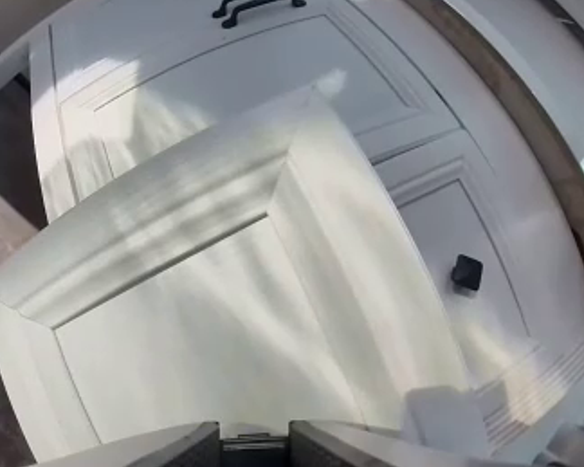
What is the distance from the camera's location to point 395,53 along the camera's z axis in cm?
34.6

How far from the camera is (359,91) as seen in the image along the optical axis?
1.058 feet

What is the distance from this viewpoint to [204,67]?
330mm

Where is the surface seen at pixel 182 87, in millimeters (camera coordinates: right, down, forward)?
(-130, -190, 320)

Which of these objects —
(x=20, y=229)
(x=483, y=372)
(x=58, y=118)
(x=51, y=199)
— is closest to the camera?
(x=483, y=372)

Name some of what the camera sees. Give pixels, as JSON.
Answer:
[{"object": "black bar handle", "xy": [256, 4]}, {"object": "small black drawer knob", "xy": [253, 464]}]

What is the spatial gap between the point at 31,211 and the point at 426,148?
63.8 centimetres

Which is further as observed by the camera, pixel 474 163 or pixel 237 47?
pixel 237 47

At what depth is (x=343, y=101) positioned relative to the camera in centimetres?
31.6

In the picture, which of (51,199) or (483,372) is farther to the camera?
(51,199)

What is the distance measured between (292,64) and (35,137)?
374mm

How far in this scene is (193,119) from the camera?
1.000 ft

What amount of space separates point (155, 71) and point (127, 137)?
11.0 centimetres

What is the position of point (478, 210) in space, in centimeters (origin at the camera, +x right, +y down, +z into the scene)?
(20.4, -3.2, 28.1)

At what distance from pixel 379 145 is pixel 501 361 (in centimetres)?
26.2

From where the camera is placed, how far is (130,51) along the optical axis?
0.341m

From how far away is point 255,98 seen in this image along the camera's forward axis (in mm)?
315

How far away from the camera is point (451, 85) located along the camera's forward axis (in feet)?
1.091
